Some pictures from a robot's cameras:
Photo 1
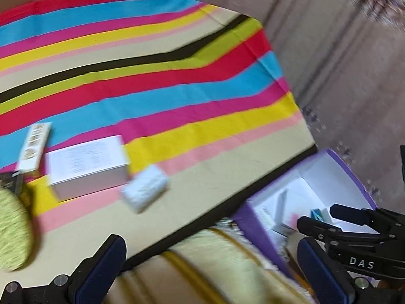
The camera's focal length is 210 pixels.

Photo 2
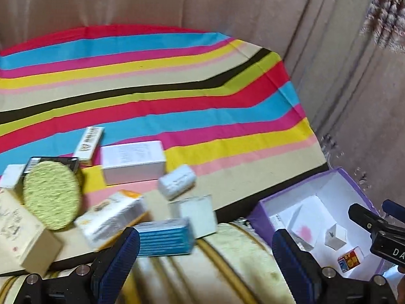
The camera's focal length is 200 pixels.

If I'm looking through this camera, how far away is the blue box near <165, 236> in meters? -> That's 0.168 metres.
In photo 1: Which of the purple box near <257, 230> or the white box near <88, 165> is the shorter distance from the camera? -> The nearer one is the white box.
